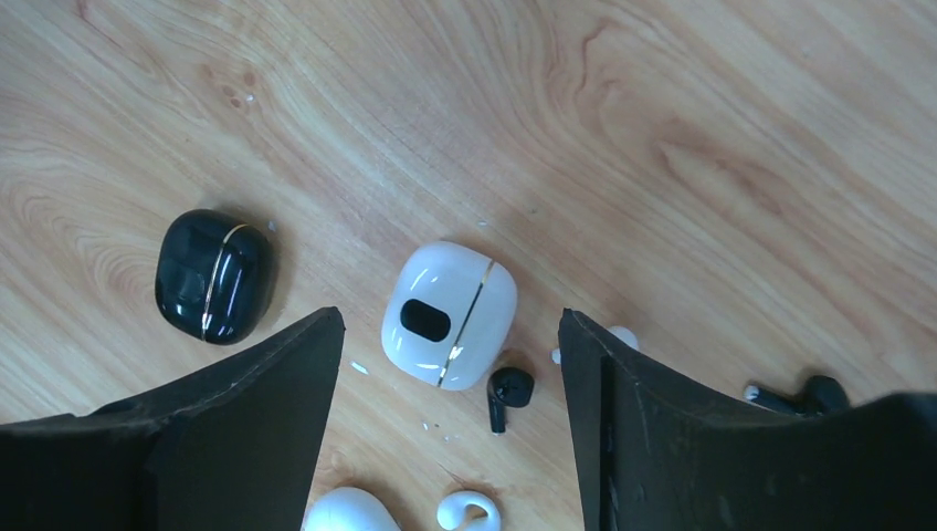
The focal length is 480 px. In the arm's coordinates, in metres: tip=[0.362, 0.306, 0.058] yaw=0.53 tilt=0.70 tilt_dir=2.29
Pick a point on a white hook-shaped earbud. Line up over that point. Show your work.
White hook-shaped earbud: pixel (456, 502)
Where the gripper would land: (454, 305)
Offset right in the image ≈ -0.005 m
Offset up in the image ≈ -0.093 m
Image right, in the arm's axes = (cos(yaw), sin(yaw)) = (cos(0.53), sin(0.53)) = (0.863, 0.506)
Image up, in the arm's axes = (-sin(yaw), cos(yaw)) = (-0.506, 0.863)
Move = offset right × image right + offset up × image up = -0.005 × (0.863, 0.506) + (-0.093) × (-0.506, 0.863) = (0.043, -0.083) m
Target = tip + move = (0.362, 0.306) + (0.043, -0.083) = (0.405, 0.223) m
Length of the move = √(0.043² + (-0.083)²) = 0.093 m
Lined up already (within 0.02 m)? 0.093 ≥ 0.02, so no
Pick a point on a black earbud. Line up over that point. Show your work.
Black earbud: pixel (508, 382)
Where the gripper would land: (454, 305)
Offset right in the image ≈ 0.018 m
Offset up in the image ≈ -0.035 m
Image right, in the arm's axes = (cos(yaw), sin(yaw)) = (cos(0.53), sin(0.53)) = (0.863, 0.506)
Image up, in the arm's axes = (-sin(yaw), cos(yaw)) = (-0.506, 0.863)
Move = offset right × image right + offset up × image up = 0.018 × (0.863, 0.506) + (-0.035) × (-0.506, 0.863) = (0.033, -0.021) m
Target = tip + move = (0.362, 0.306) + (0.033, -0.021) = (0.395, 0.285) m
Length of the move = √(0.033² + (-0.021)²) = 0.039 m
Lined up already (within 0.02 m)? 0.039 ≥ 0.02, so no
